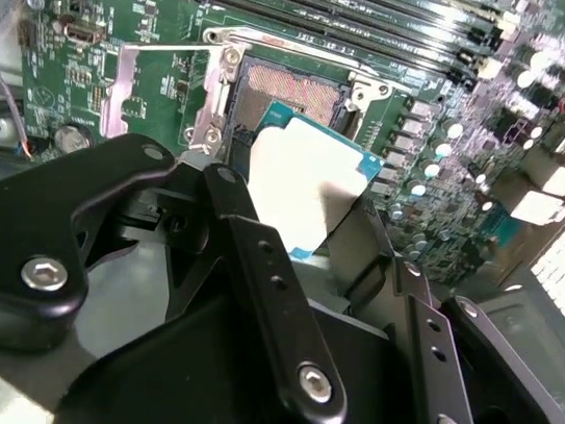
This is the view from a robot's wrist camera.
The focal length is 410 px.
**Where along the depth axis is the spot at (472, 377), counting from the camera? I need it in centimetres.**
10.4 centimetres, roughly.

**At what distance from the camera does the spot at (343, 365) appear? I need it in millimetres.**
81 millimetres, roughly.

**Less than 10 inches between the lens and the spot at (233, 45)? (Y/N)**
Y

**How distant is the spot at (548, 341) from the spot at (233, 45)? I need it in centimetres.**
I'd say 22.1 centimetres.

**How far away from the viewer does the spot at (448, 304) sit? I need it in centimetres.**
I'd say 11.8 centimetres.

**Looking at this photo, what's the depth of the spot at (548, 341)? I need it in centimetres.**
Around 21.7 centimetres.

